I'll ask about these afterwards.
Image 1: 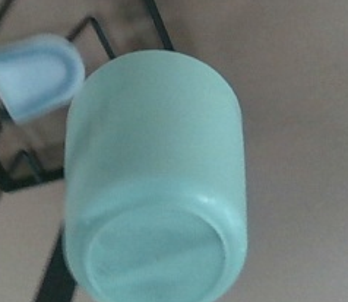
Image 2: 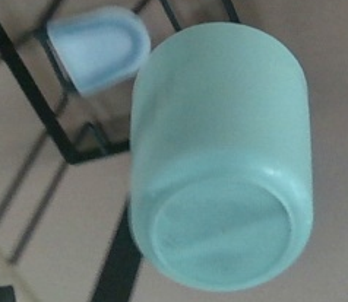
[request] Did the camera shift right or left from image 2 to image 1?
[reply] right
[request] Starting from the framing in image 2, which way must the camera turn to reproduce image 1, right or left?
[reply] right
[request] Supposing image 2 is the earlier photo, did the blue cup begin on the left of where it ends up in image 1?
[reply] no
